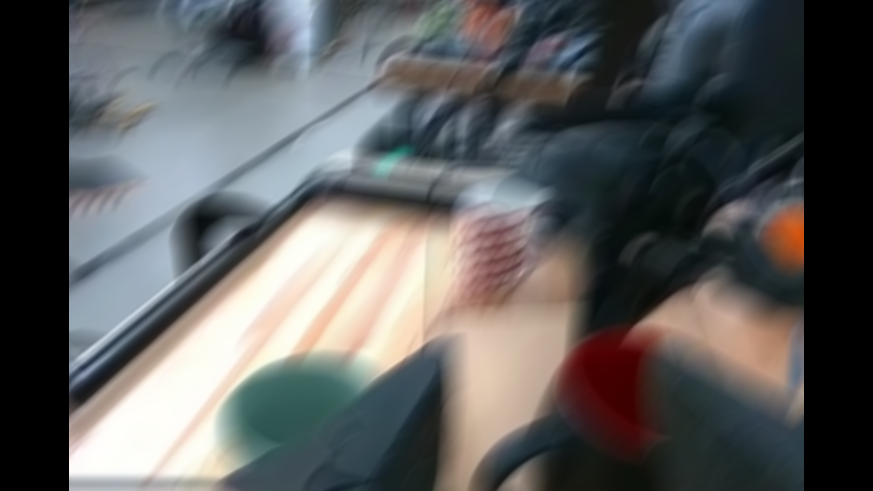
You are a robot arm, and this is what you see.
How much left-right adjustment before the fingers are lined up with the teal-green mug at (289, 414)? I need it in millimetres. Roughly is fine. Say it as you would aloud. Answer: one hundred fifty millimetres left
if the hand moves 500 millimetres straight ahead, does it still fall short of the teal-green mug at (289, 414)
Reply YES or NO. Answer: NO
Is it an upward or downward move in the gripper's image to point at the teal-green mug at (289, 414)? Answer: down
